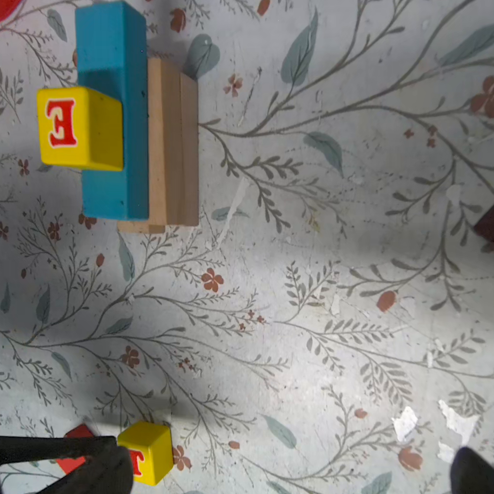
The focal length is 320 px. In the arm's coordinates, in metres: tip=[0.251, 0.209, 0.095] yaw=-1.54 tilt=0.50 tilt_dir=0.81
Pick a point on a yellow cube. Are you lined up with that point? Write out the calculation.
Yellow cube: at (80, 116)
Going straight down, the gripper lands at: (345, 362)
Error right in the picture ≈ -0.098 m
Error up in the picture ≈ 0.108 m
Picture right, in the arm's axes = (cos(yaw), sin(yaw)) = (cos(-1.54), sin(-1.54)) = (0.031, -1.000)
Picture up, in the arm's axes = (-sin(yaw), cos(yaw)) = (1.000, 0.031)
Move = error right * picture right + error up * picture up = -0.098 * (0.031, -1.000) + 0.108 * (1.000, 0.031) = (0.105, 0.101) m
Target = tip + move = (0.251, 0.209) + (0.105, 0.101) = (0.356, 0.310) m
Length of the move = sqrt(0.105^2 + 0.101^2) = 0.146 m
Lined up (within 0.02 m)? 0.146 >= 0.02, so no
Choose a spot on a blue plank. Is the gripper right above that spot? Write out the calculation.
Blue plank: at (109, 25)
Going straight down, the gripper lands at: (345, 362)
Error right in the picture ≈ -0.099 m
Error up in the picture ≈ 0.151 m
Picture right, in the arm's axes = (cos(yaw), sin(yaw)) = (cos(-1.54), sin(-1.54)) = (0.031, -1.000)
Picture up, in the arm's axes = (-sin(yaw), cos(yaw)) = (1.000, 0.031)
Move = error right * picture right + error up * picture up = -0.099 * (0.031, -1.000) + 0.151 * (1.000, 0.031) = (0.148, 0.104) m
Target = tip + move = (0.251, 0.209) + (0.148, 0.104) = (0.399, 0.313) m
Length of the move = sqrt(0.148^2 + 0.104^2) = 0.181 m
Lined up (within 0.02 m)? 0.181 >= 0.02, so no
